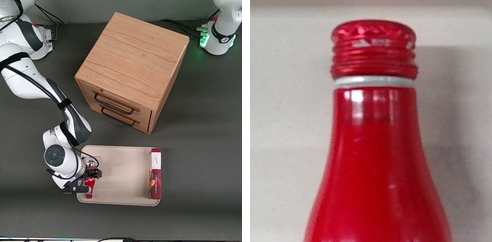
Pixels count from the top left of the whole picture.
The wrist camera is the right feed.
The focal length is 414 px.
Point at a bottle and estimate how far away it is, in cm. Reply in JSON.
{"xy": [380, 241], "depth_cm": 12.4}
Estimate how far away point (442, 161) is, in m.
0.173
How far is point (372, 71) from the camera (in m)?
0.131
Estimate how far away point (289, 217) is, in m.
0.182
